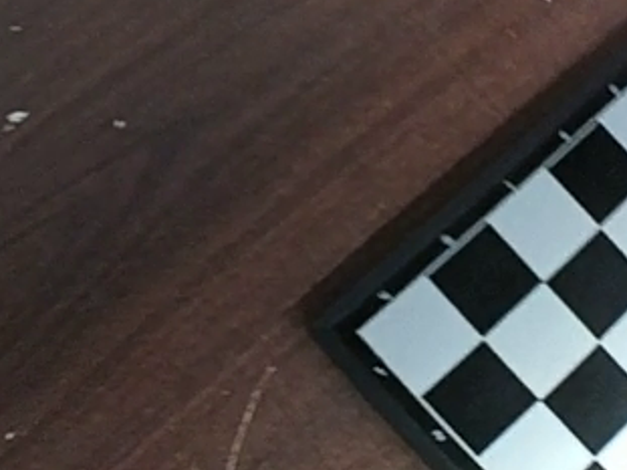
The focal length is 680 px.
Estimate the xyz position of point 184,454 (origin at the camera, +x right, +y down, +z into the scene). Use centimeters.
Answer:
(-5.4, 8.8, 26.3)

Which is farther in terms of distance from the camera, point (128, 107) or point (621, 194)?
point (128, 107)

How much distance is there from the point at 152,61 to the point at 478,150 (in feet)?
0.492

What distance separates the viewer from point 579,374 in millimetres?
236

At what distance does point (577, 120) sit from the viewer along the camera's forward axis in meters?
0.254

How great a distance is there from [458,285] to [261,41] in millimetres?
137

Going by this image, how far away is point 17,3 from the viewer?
1.021 ft

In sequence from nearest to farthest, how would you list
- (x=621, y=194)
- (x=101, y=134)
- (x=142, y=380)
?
1. (x=621, y=194)
2. (x=142, y=380)
3. (x=101, y=134)

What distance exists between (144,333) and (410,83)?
0.500 ft

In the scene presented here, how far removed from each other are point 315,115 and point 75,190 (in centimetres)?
11.0

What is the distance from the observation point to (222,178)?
282mm

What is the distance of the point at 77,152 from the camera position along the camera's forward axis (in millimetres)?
291

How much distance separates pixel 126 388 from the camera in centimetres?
27.0

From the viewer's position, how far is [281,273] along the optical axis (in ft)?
0.892

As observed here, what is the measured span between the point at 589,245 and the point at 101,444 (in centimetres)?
21.2

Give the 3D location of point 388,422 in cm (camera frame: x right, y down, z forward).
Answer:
(2.6, 6.9, 24.2)

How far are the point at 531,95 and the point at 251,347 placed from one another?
157 mm

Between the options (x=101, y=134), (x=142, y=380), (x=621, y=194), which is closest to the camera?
(x=621, y=194)

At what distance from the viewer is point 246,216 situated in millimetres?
278

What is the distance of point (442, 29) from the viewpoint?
0.934 ft

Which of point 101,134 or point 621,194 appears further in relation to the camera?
point 101,134

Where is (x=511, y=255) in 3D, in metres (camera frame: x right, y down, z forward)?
(0.074, 0.008, 0.247)

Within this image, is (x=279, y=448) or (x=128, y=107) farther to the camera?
(x=128, y=107)
